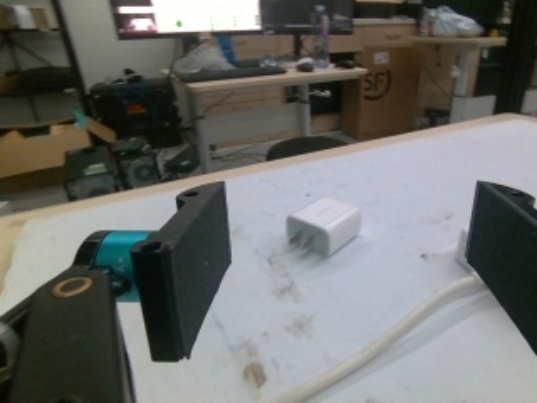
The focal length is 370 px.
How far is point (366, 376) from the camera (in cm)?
20.4
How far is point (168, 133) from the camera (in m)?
2.649
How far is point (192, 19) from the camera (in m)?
1.534
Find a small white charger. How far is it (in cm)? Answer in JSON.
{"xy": [326, 224], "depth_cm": 30.0}
